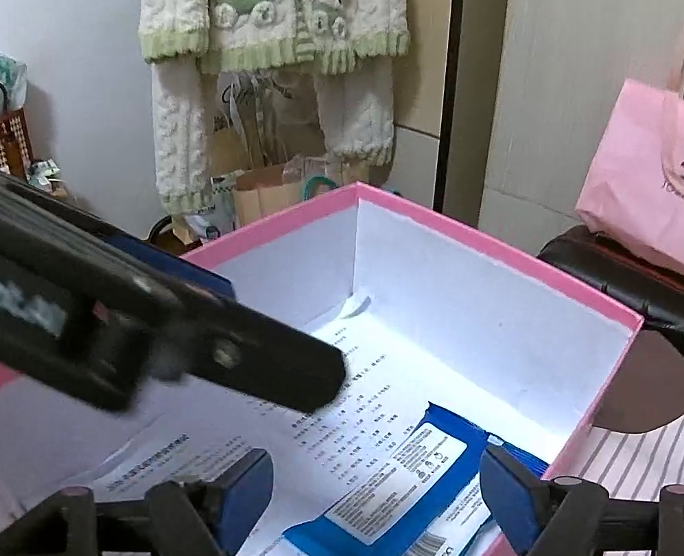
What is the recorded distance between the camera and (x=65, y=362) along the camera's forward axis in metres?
0.070

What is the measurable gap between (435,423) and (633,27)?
78.1cm

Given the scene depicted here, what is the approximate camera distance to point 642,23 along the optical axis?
67.0 centimetres

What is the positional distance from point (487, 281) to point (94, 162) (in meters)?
1.392

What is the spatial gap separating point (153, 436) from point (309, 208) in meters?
0.170

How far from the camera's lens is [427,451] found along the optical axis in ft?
0.882

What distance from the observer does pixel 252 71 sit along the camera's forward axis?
0.950m

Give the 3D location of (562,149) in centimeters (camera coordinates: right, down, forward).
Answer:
(40.4, -24.9, 87.2)

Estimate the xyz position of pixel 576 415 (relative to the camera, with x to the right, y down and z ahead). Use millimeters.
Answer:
(141, 80, 276)

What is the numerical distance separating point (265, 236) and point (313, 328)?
9.7 cm

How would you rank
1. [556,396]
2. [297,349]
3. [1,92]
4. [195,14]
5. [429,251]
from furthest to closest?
[1,92] > [195,14] > [429,251] > [556,396] > [297,349]

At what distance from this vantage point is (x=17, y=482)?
0.214 m

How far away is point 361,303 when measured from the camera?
1.243ft

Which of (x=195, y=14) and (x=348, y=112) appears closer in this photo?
(x=195, y=14)

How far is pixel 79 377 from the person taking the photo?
7.1cm

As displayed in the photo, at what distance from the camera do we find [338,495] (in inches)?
10.33

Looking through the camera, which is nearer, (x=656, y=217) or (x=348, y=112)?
(x=656, y=217)

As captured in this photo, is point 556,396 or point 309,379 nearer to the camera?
point 309,379

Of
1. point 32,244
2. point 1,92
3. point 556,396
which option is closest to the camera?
point 32,244

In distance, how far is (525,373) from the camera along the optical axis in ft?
0.969

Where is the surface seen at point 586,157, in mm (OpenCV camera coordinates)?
(443, -233, 847)

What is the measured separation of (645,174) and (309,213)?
2.030ft

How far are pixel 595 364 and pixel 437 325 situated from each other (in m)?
0.112
